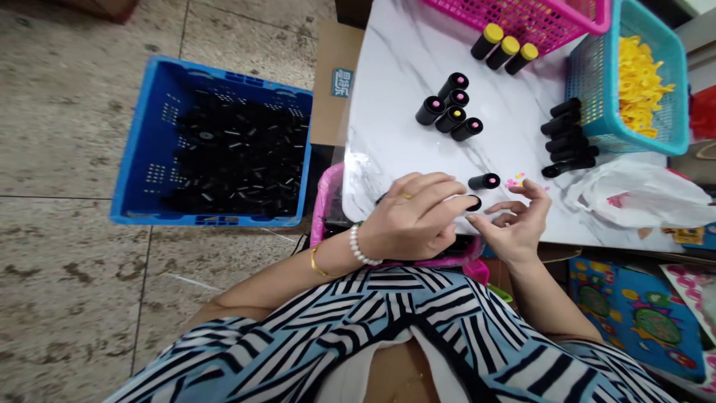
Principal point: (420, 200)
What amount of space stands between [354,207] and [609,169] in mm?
455

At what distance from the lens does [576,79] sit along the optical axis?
0.369 m

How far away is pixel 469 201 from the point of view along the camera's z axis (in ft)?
0.542

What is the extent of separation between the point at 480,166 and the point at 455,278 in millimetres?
235

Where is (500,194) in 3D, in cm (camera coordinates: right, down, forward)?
(14.3, -1.3, 32.1)

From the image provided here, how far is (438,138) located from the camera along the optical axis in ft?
0.918

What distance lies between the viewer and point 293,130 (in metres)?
0.678

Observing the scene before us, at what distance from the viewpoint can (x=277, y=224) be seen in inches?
21.99

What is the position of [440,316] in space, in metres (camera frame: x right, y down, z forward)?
(0.022, 0.164, 0.193)

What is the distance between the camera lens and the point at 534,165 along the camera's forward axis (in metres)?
0.353

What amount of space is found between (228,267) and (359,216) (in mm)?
1002

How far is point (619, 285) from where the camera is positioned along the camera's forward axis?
0.701m

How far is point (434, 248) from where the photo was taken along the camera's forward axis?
0.197 meters

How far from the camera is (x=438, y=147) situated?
0.277 metres

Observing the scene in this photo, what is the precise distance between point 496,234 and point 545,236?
8.83 inches

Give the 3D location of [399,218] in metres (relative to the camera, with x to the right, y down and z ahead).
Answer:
(-0.019, 0.023, 0.164)
